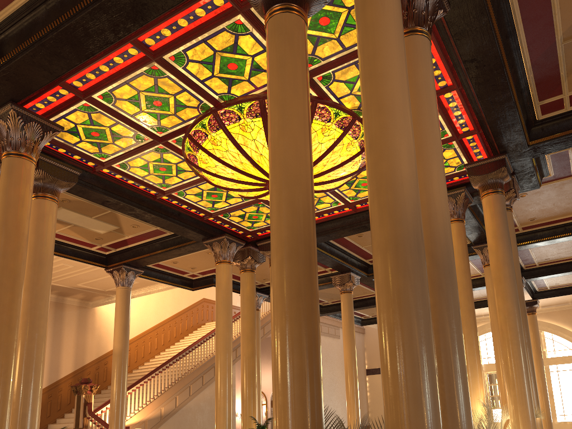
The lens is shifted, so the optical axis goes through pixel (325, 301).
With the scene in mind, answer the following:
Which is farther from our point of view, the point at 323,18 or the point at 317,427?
the point at 323,18

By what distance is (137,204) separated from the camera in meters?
8.73

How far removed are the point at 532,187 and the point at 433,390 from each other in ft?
23.5

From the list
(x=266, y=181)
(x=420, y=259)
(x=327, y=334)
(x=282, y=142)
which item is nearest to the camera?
(x=420, y=259)

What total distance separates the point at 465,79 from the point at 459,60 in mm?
641

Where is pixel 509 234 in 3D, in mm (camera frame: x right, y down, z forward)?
(2878, -1034, 7596)

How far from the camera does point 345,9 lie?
5.06 metres

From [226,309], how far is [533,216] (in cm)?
718

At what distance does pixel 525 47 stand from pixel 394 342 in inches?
185

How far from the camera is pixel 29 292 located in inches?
260

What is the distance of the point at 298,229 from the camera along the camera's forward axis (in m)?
3.56

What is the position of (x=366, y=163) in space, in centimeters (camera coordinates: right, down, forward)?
(28, -96, 339)

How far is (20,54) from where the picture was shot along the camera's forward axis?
5029 mm

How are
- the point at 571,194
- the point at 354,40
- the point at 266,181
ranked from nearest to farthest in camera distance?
the point at 354,40
the point at 266,181
the point at 571,194

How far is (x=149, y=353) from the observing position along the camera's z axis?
18.7 metres

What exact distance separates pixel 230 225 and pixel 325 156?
3.95 m

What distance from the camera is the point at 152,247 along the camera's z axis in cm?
1123

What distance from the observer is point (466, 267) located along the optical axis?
8612mm

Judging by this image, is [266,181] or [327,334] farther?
[327,334]

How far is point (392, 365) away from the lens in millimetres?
2973

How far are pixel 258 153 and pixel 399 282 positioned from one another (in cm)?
451

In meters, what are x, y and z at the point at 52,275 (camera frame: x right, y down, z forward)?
(-7.63, -0.71, 13.63)
